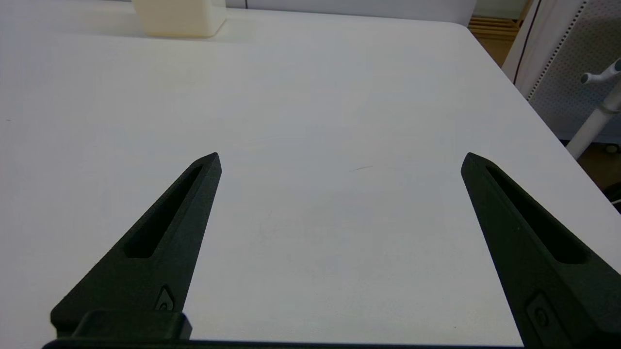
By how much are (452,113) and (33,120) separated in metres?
0.413

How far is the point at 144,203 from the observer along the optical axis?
0.221 meters

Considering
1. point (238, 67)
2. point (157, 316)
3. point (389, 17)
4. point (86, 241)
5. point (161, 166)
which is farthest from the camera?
point (389, 17)

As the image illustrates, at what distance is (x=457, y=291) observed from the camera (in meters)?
0.185

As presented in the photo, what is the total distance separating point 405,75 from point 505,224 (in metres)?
0.348

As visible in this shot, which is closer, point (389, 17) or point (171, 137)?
point (171, 137)

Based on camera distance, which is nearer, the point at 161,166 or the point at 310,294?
the point at 310,294

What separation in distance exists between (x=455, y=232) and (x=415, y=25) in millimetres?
475

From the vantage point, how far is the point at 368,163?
0.267 metres

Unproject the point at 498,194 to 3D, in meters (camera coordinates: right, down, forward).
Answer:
(0.060, 0.006, 0.100)

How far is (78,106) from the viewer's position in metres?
0.308

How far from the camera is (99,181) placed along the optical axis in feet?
0.767

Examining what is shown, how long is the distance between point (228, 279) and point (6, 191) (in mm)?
179

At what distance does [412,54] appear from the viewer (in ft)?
1.522

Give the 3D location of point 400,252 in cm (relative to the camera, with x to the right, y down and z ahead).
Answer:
(5.7, 4.9, 20.2)

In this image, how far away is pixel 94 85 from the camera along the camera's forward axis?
0.345m

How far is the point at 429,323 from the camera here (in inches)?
6.70

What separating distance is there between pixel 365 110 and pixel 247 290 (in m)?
0.227

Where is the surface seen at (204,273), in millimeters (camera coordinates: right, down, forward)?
(-62, 57, 181)

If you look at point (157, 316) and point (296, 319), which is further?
point (296, 319)

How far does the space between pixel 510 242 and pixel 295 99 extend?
0.930 ft

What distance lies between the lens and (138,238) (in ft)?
0.276

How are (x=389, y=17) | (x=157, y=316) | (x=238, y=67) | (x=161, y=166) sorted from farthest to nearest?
(x=389, y=17) → (x=238, y=67) → (x=161, y=166) → (x=157, y=316)
